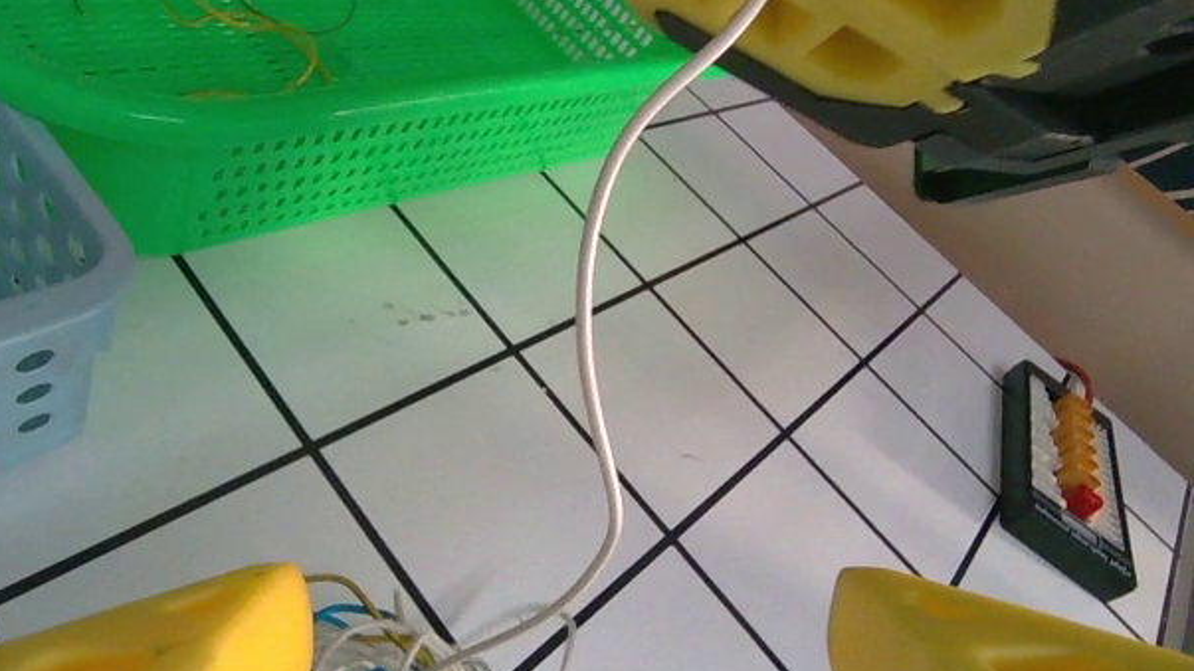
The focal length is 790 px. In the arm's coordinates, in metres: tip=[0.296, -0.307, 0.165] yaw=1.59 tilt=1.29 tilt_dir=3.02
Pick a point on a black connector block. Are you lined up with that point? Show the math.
Black connector block: at (1066, 478)
Spot straight below the gripper: below the picture
Offset right in the picture ≈ 0.363 m
Offset up in the picture ≈ 0.199 m
Picture right, in the arm's axes = (cos(yaw), sin(yaw)) = (cos(1.59), sin(1.59)) = (-0.019, 1.000)
Picture up, in the arm's axes = (-sin(yaw), cos(yaw)) = (-1.000, -0.019)
Move = offset right × picture right + offset up × picture up = 0.363 × (-0.019, 1.000) + 0.199 × (-1.000, -0.019) = (-0.206, 0.359) m
Target = tip + move = (0.296, -0.307) + (-0.206, 0.359) = (0.090, 0.052) m
Length of the move = √((-0.206)² + 0.359²) = 0.414 m
Lined up (within 0.02 m)? 0.414 ≥ 0.02, so no
